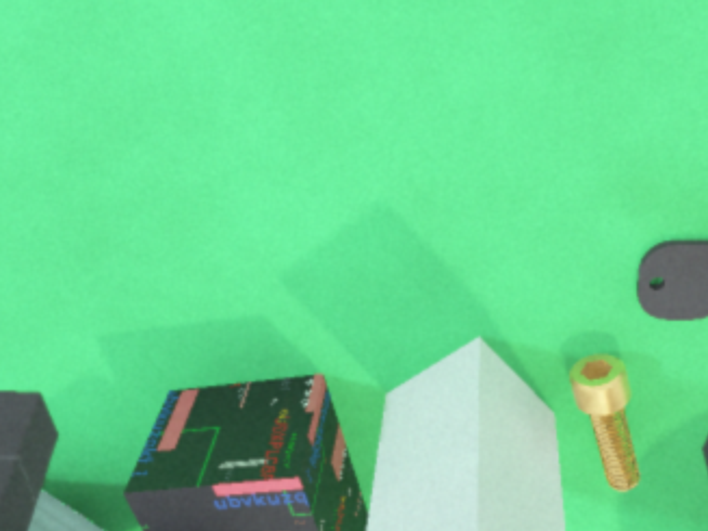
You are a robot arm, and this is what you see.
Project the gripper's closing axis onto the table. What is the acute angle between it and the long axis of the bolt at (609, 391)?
71 degrees

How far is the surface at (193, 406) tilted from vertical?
0 degrees

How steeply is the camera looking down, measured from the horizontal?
57 degrees

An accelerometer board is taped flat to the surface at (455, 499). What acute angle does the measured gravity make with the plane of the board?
0 degrees

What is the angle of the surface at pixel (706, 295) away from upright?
90 degrees

